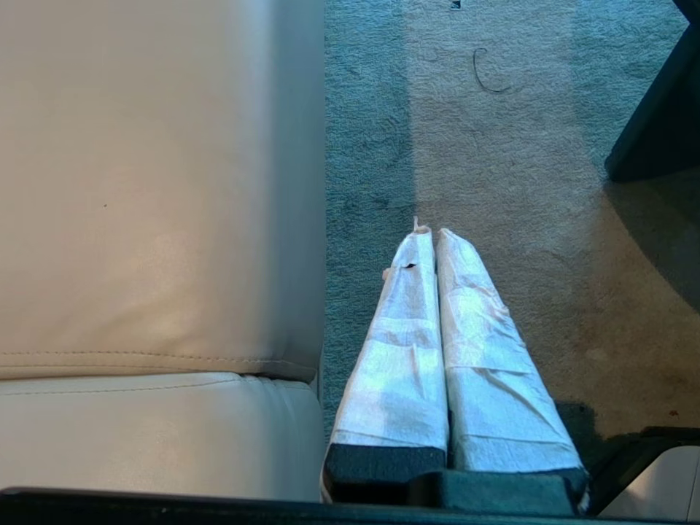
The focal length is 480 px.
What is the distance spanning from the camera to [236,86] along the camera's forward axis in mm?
290

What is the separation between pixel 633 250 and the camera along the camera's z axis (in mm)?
657

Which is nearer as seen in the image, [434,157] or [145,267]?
[145,267]

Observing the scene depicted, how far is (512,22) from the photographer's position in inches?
30.97

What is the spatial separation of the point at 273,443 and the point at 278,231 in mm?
121

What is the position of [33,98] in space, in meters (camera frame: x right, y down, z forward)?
(-0.182, -0.094, 0.287)

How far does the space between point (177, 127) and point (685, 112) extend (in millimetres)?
515

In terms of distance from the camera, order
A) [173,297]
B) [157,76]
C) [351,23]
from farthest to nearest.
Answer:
[351,23] > [157,76] > [173,297]

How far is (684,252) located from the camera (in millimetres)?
648

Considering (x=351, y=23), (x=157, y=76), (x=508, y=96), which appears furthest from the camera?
(x=351, y=23)

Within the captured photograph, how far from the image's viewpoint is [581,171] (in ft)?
2.29

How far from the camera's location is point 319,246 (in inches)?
16.34

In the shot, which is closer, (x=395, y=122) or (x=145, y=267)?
(x=145, y=267)

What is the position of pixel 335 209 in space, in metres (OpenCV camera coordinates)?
(-0.021, -0.080, 0.723)

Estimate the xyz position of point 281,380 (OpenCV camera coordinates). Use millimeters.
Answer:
(-43, 77, 309)

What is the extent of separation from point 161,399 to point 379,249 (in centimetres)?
48.3

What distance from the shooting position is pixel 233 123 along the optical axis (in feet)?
0.93

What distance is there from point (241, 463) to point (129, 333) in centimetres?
8.9

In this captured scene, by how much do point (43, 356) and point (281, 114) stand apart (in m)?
0.20

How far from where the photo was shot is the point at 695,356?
23.99 inches

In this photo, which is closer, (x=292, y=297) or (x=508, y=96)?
(x=292, y=297)

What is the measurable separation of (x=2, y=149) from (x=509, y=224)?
1.952 ft

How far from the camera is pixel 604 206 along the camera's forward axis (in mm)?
680
